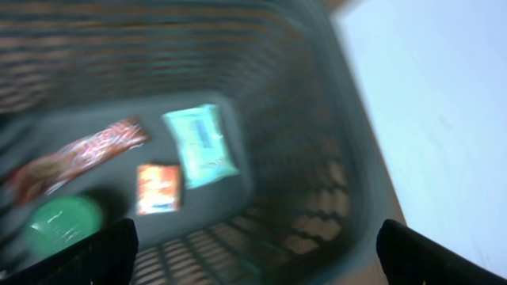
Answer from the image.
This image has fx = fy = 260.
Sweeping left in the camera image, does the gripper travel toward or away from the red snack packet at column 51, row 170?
toward

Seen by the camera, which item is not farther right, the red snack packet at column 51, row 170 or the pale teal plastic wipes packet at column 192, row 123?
the red snack packet

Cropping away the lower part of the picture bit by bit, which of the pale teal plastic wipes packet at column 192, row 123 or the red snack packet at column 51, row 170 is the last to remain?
the pale teal plastic wipes packet

